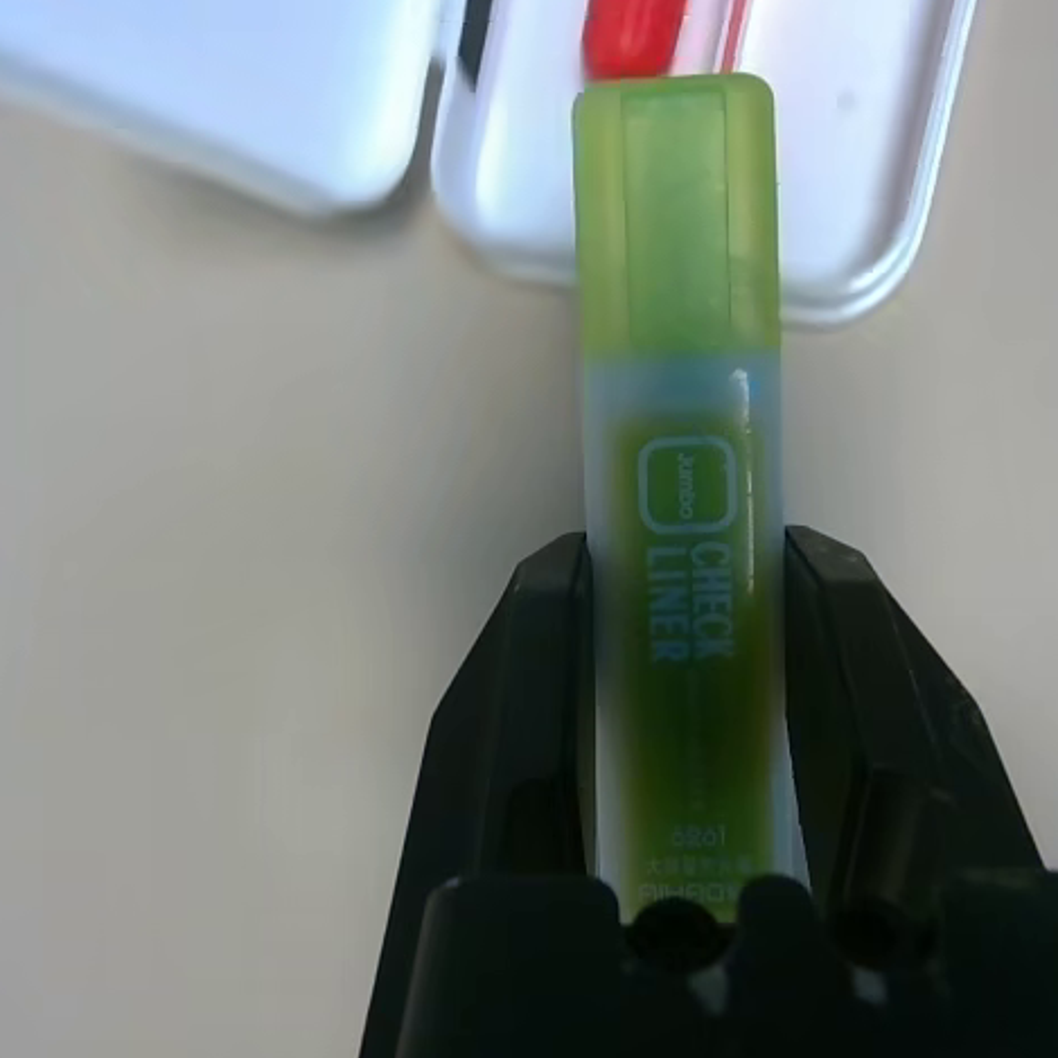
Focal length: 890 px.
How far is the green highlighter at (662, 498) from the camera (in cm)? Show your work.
True span ≈ 2.3 cm
Opposite edges: (587, 501), (778, 495)
Span in the image = √((778 − 587)² + (501 − 495)²) = 191 px
Distance = focal length × true span / span in the image = 890 × 2.3 / 191 = 10.7 cm
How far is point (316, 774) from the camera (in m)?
0.176
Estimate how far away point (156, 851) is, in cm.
18.3
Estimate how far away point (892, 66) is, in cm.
15.4
